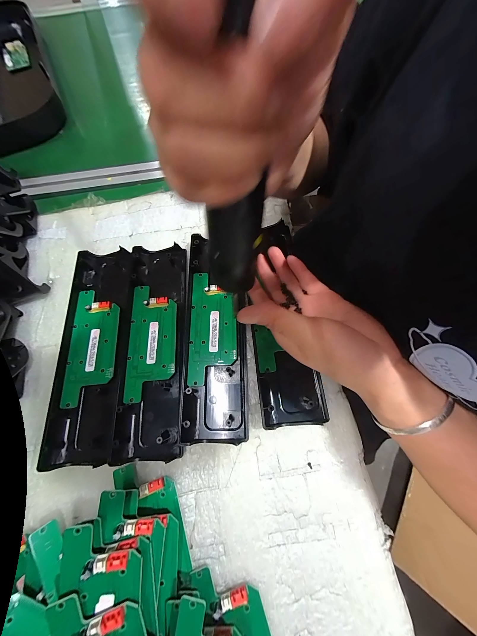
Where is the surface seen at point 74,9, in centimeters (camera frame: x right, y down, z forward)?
(-43.4, -81.6, 57.4)

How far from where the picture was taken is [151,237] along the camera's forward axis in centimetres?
31.4

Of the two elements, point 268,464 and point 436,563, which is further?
point 436,563

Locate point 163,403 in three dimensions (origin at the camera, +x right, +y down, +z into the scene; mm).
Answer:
(-82, 93, 237)

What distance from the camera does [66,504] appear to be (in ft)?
0.699

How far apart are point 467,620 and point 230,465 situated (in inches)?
40.33

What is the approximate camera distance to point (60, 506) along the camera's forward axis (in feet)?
0.698

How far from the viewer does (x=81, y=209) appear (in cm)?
33.7

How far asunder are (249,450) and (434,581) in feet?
3.351

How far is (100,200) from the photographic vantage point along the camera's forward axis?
0.346 metres

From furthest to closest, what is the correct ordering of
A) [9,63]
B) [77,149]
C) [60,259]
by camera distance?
[9,63]
[77,149]
[60,259]

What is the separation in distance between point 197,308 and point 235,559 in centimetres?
24.3

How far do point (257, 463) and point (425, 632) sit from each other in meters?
1.334

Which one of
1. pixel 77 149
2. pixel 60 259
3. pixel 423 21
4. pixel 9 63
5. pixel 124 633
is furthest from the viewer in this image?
pixel 9 63

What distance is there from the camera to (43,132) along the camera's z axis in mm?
392

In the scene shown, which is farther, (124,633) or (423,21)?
(124,633)

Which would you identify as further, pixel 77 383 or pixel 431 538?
pixel 431 538

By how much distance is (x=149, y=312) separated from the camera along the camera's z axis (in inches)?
10.39

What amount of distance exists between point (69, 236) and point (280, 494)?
42.4cm

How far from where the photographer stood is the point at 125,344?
25.5 cm

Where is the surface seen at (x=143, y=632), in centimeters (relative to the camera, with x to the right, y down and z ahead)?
(-7.0, 23.1, 15.9)

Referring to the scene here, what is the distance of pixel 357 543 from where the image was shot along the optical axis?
19.4 cm

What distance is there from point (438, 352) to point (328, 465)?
0.501 ft
